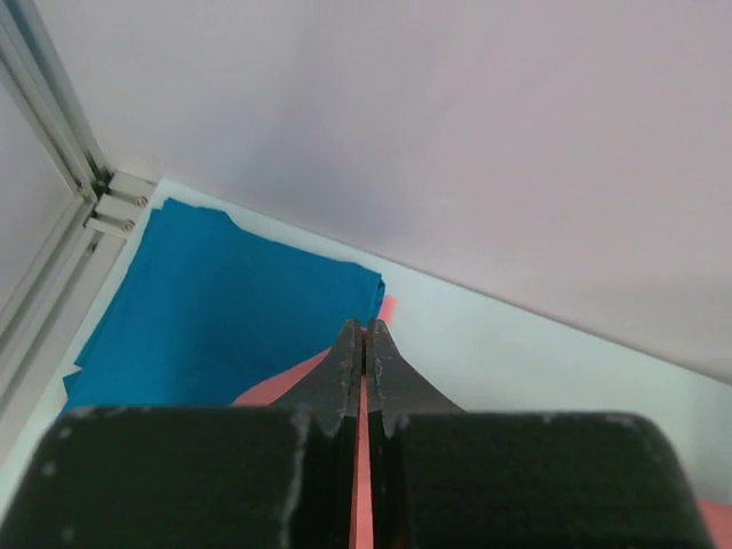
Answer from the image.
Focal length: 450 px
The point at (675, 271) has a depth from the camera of 38.1 centimetres.
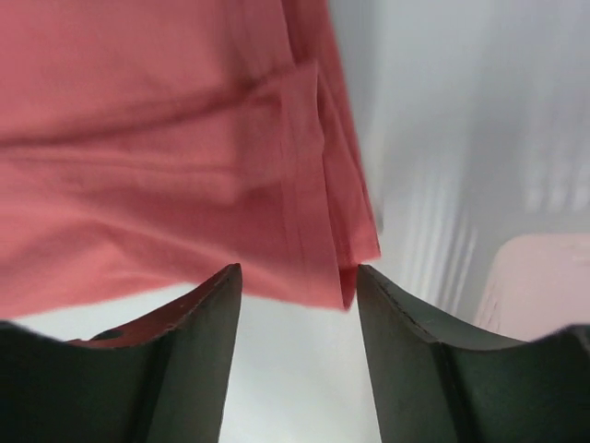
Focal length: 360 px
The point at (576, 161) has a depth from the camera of 15.3 centimetres.
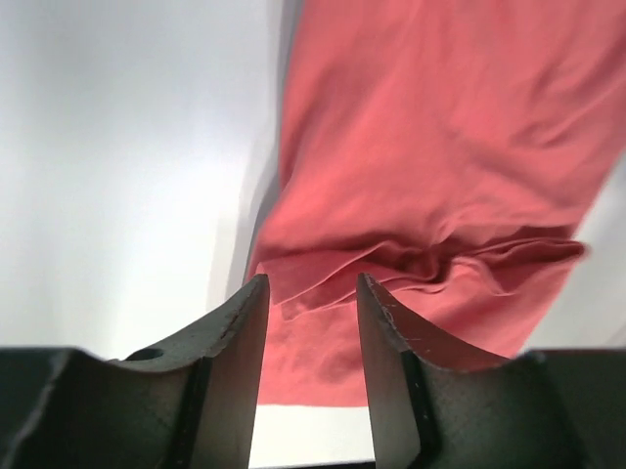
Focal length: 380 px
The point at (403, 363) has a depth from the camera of 7.4 centimetres.
